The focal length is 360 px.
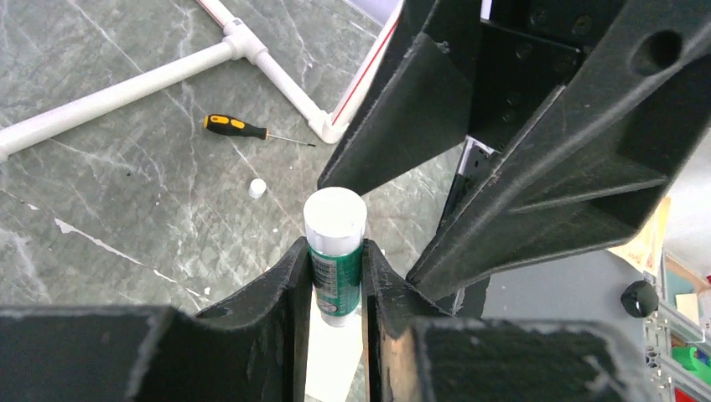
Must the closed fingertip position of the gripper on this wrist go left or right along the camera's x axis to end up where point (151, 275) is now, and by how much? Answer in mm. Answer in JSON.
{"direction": "left", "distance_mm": 223}

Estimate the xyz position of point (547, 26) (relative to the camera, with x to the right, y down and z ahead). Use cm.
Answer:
(6.5, -6.0, 12.1)

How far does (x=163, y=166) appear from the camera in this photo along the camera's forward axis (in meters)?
0.453

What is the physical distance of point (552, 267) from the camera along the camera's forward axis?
2.221 feet

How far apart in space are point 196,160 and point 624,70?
47.6 centimetres

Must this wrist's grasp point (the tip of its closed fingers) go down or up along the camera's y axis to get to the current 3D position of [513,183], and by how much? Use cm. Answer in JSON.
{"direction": "up", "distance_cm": 2.2}

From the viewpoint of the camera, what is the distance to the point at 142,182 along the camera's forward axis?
0.435m

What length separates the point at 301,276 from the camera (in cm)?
10.8

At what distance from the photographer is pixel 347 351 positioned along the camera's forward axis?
18.25 inches

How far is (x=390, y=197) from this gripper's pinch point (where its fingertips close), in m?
0.437

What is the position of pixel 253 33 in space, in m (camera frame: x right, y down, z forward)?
(-0.165, -0.279, 0.588)

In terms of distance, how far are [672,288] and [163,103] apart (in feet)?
5.227

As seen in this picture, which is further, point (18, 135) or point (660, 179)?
point (18, 135)

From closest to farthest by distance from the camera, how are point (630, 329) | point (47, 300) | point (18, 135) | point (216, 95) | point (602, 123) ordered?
1. point (602, 123)
2. point (47, 300)
3. point (18, 135)
4. point (216, 95)
5. point (630, 329)

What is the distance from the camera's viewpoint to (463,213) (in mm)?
94

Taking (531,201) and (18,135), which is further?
(18,135)

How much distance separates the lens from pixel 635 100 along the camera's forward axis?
79 millimetres

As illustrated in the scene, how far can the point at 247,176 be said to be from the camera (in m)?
0.495

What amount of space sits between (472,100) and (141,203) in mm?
409

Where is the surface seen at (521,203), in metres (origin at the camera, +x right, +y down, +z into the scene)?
(0.044, 0.000, 0.095)

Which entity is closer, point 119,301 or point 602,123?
point 602,123

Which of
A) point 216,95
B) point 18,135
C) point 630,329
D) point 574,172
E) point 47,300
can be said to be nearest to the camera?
point 574,172

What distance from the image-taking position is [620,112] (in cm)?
8.0

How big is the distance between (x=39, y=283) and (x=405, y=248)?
1.452 ft

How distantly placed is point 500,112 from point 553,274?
63.1 centimetres

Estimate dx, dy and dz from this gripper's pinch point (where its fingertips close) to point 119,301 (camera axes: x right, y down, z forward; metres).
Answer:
(-0.246, 0.087, 0.235)

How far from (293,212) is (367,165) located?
1.240ft
